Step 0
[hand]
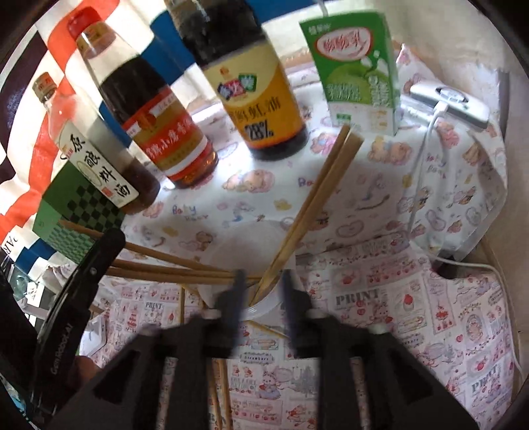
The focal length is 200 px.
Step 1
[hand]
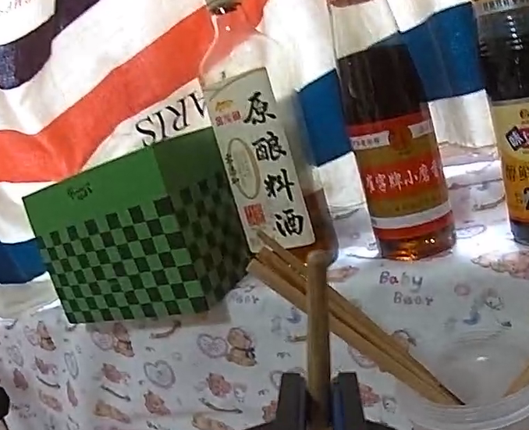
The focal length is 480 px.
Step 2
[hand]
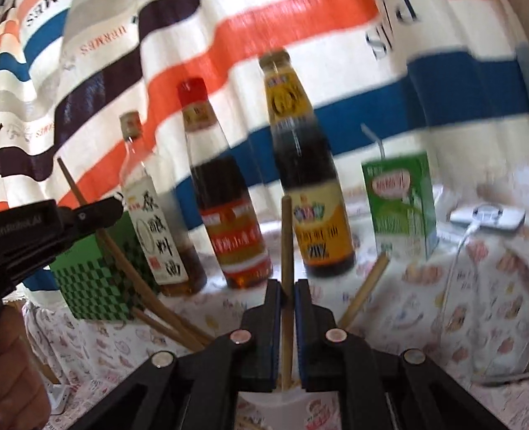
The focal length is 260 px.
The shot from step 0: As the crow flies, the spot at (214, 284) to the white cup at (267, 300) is 6 cm.
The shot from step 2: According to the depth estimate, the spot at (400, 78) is 22 cm from the camera.
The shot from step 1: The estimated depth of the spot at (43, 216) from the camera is 40 cm.
